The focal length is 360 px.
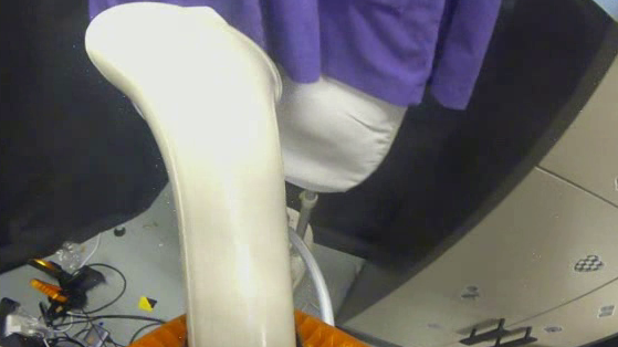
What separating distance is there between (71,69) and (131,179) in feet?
1.582

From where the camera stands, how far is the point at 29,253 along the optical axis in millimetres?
919

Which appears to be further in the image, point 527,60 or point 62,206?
point 62,206

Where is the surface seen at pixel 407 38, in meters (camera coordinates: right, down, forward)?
(0.072, -0.106, 0.231)

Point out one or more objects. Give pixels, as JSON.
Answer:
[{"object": "long white plastic steamer handle", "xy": [232, 246]}, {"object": "smooth white fabric-covered mannequin form", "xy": [335, 130]}]

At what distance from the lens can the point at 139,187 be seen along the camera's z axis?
1.116m

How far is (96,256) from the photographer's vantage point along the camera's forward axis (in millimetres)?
966

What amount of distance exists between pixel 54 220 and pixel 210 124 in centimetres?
114.2

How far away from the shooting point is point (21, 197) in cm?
79.7

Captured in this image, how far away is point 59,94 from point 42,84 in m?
0.058

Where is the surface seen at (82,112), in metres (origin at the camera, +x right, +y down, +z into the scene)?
(-0.590, -0.185, 0.807)

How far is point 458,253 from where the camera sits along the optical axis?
16.04 inches

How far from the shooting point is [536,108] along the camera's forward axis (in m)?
0.290

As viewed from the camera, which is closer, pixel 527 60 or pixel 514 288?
pixel 527 60

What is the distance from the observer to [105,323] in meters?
0.823

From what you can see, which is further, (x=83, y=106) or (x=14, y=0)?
(x=83, y=106)

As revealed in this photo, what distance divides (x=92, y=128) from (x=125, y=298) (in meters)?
0.570

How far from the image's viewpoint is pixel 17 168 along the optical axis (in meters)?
0.740
